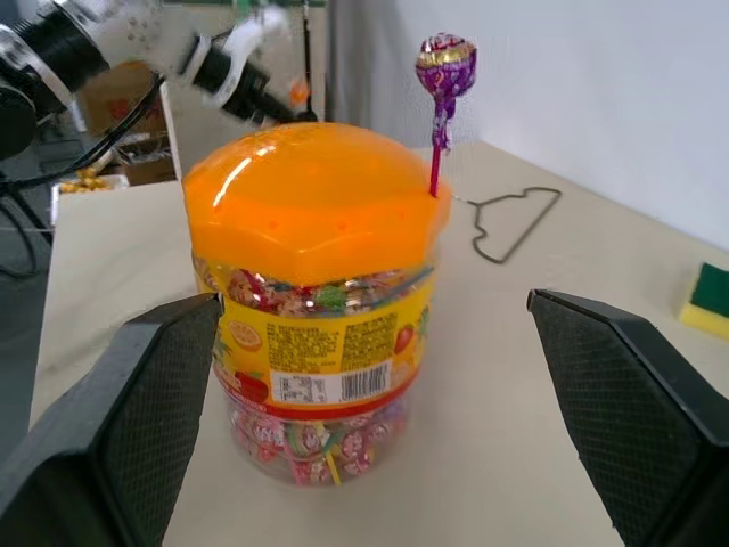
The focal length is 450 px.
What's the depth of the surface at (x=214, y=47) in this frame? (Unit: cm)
That's 38.1 cm.

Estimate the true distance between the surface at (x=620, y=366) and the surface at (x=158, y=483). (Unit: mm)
That's roughly 74 mm.

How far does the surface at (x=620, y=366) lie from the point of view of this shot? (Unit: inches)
2.8 in or so.

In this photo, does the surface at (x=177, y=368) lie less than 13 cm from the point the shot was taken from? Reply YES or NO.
YES

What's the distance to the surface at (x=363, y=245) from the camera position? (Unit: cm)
The depth is 19.8 cm.

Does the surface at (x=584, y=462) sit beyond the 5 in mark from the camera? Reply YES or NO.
NO

